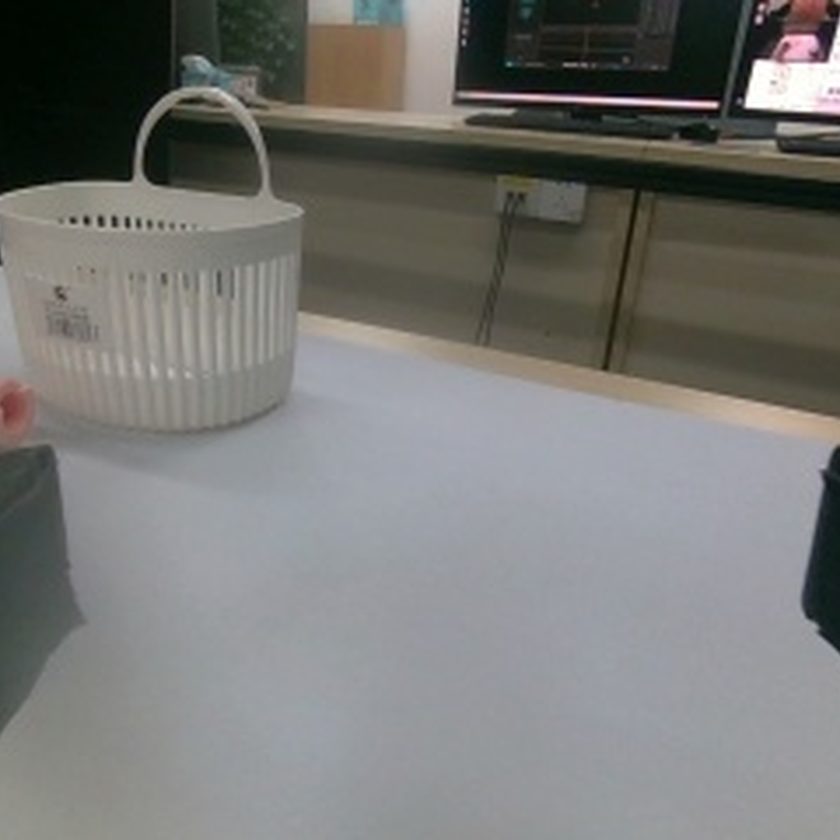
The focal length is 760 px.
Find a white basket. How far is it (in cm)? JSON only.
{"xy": [152, 271], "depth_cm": 33.4}
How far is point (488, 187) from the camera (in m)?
1.507
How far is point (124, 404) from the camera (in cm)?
36.3
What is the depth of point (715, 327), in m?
1.457
